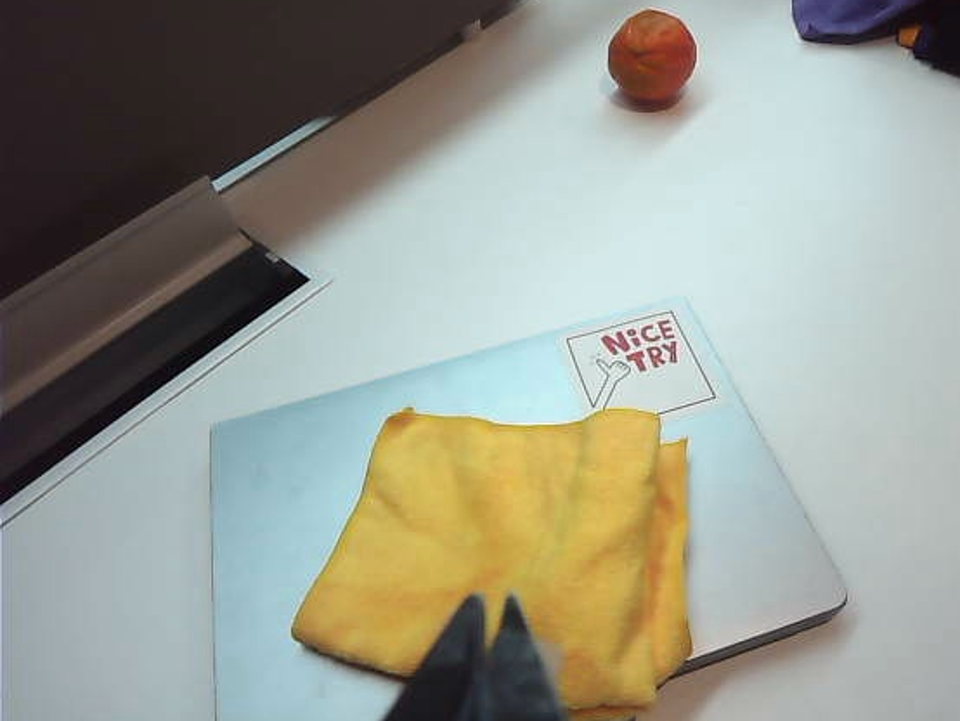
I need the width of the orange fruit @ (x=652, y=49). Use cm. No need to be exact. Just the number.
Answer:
7
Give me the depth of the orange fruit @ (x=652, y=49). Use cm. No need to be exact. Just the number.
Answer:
68
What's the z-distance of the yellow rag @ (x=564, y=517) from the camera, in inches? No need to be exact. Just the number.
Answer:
16
